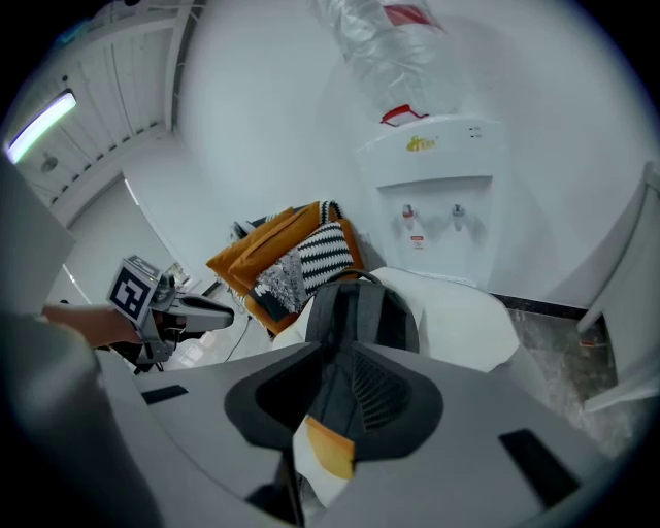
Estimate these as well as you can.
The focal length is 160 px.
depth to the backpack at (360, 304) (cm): 33.7
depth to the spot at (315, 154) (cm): 67.8
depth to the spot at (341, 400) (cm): 32.0
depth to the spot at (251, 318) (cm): 127.0
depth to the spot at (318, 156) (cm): 67.9
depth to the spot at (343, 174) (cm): 67.6
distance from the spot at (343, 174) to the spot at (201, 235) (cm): 240.2
